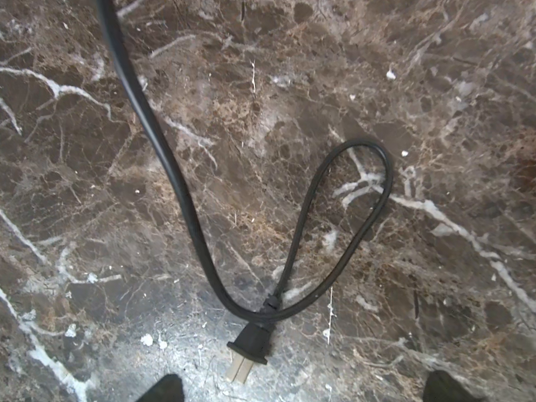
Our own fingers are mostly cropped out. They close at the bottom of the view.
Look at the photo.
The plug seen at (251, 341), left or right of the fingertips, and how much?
Left 37 mm.
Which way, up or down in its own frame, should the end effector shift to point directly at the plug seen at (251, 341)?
Down.
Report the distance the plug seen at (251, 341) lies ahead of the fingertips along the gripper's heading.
About 71 mm.
